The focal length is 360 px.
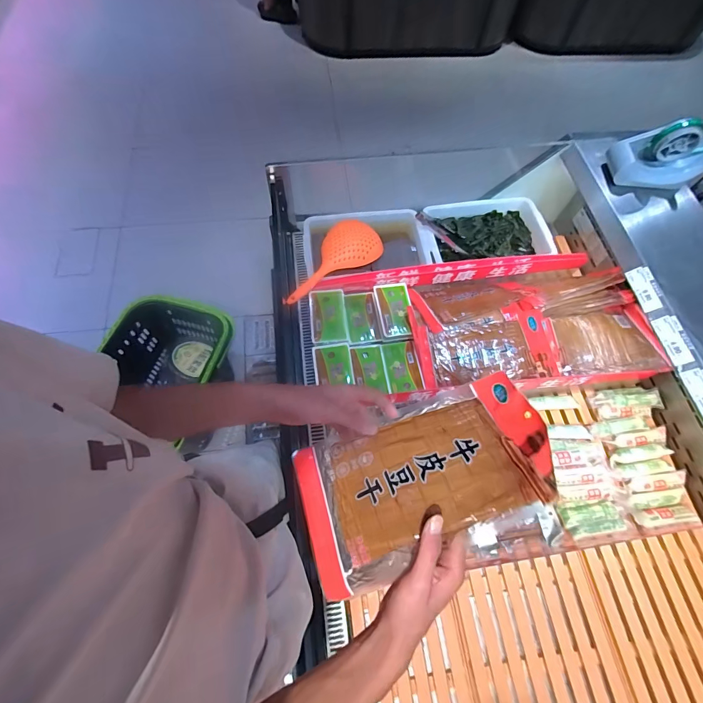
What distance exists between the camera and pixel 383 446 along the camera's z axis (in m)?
0.459

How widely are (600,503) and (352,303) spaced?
728 millimetres

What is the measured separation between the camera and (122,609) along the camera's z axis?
0.638 ft

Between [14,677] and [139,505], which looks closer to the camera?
[14,677]

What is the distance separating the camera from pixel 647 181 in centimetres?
86.8

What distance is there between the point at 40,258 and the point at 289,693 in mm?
2357

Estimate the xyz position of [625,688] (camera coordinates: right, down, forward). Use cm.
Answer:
(53.2, 65.4, 70.1)

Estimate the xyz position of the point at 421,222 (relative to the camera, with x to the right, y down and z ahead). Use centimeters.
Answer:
(19.6, -36.2, 101.2)

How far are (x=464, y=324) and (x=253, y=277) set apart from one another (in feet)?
5.061

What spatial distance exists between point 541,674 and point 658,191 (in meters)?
1.123

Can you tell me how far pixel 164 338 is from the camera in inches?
52.69

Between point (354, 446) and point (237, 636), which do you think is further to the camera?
point (354, 446)

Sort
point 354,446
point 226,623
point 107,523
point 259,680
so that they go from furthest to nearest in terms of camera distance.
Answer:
point 354,446 → point 259,680 → point 226,623 → point 107,523

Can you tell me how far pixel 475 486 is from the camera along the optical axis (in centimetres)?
38.6

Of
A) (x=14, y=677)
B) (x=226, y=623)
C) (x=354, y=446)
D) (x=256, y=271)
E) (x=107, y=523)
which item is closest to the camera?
(x=14, y=677)

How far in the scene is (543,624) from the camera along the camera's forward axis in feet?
2.449

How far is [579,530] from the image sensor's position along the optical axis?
2.512ft

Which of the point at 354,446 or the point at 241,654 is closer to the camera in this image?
the point at 241,654

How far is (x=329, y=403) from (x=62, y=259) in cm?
217.2

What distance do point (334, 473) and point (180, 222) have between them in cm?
196.7

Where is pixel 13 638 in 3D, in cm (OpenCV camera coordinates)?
(-13.5, 11.5, 14.4)

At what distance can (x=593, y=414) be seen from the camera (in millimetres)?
902

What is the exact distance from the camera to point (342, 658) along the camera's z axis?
362 mm
